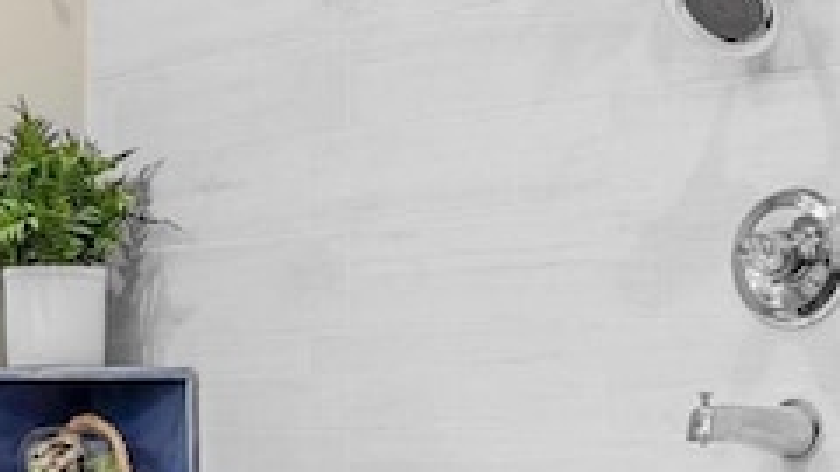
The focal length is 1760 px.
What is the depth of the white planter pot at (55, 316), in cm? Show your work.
Edges: (2, 316), (108, 316)
Actual size ~ 17.7 cm
Apparent size = 108 - 2 = 106 px
Distance = focal length * actual size / apparent size = 1760 * 17.7 / 106 = 293.9 cm
